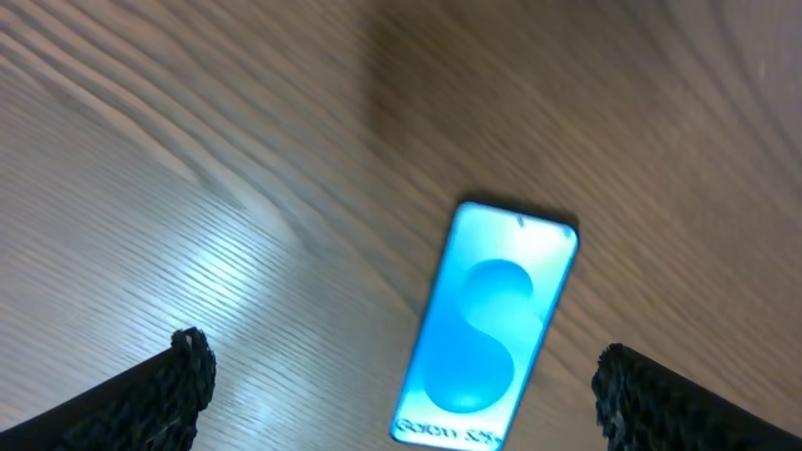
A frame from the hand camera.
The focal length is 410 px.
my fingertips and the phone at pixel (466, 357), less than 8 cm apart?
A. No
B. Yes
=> A. No
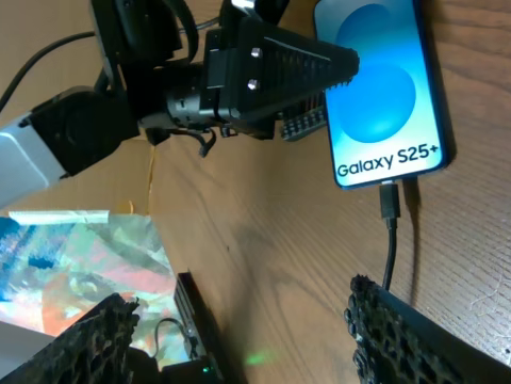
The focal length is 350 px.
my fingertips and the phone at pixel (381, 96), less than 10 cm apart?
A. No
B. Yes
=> A. No
